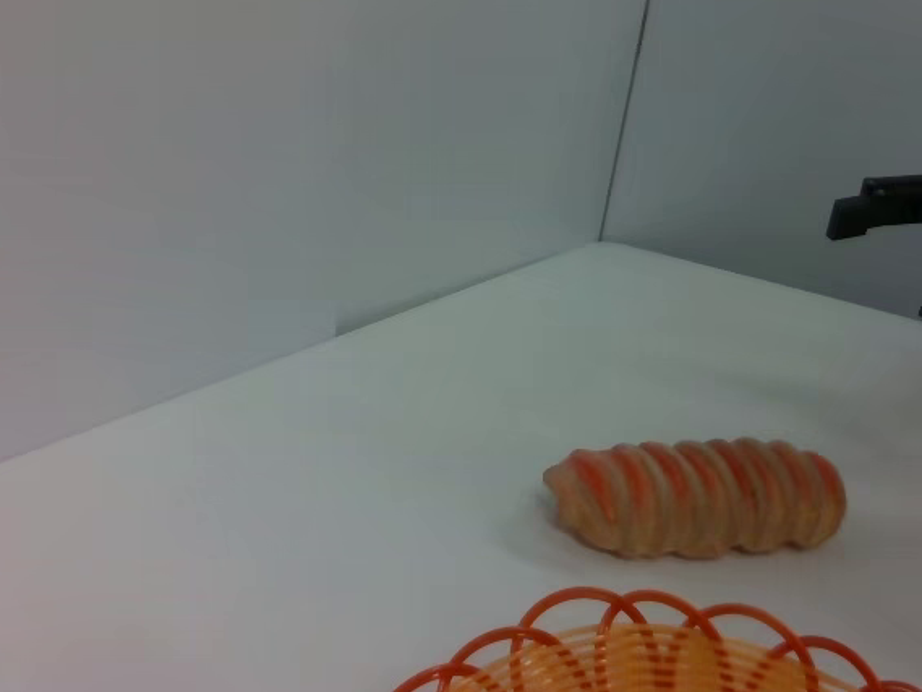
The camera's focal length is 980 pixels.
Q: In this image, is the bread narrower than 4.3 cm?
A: no
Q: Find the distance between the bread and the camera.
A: Relative to the camera, the bread sits at a depth of 43.1 cm.
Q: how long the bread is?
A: At full length, the bread measures close to 13.1 cm.
